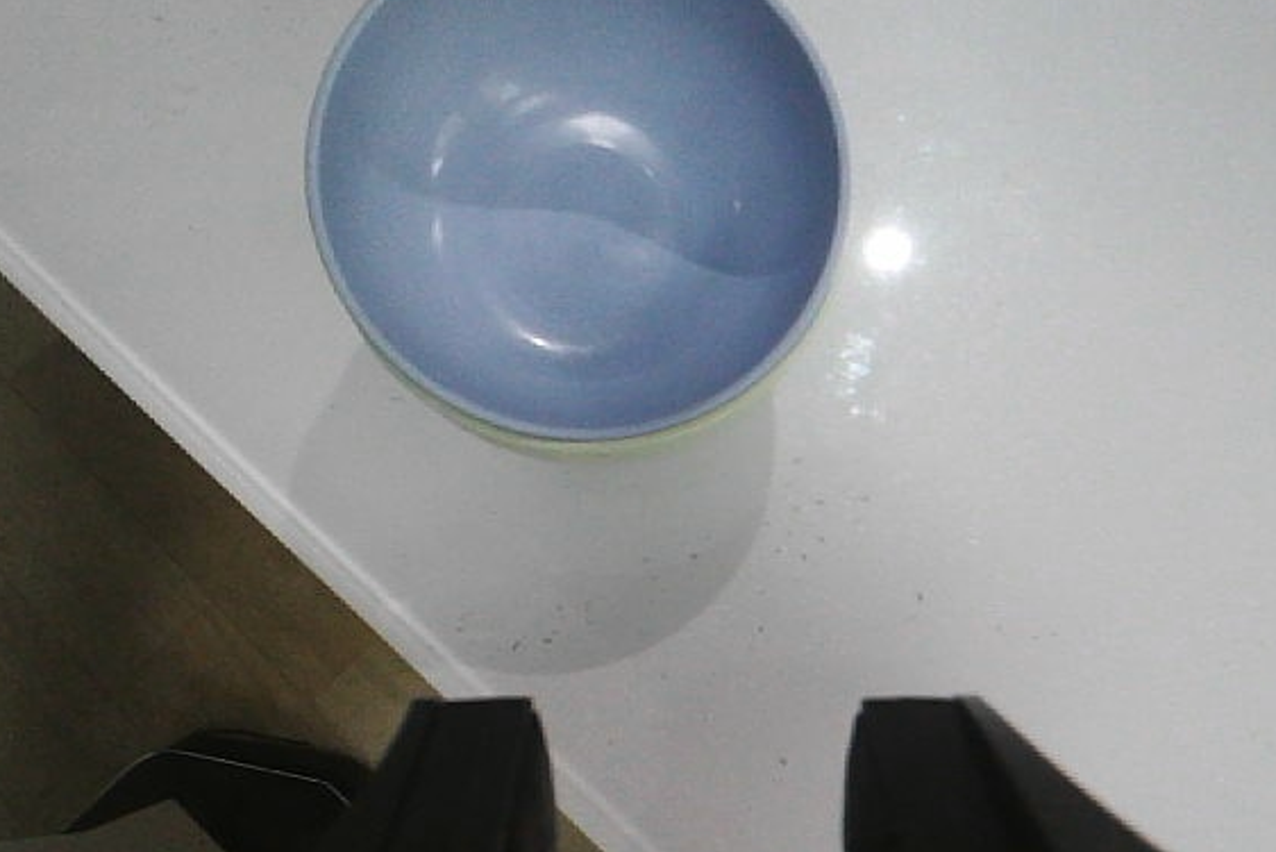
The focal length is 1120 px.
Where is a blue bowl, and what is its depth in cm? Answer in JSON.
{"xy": [575, 162], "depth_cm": 33.8}
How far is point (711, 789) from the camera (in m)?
0.30
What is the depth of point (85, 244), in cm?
35.7
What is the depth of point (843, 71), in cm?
38.5
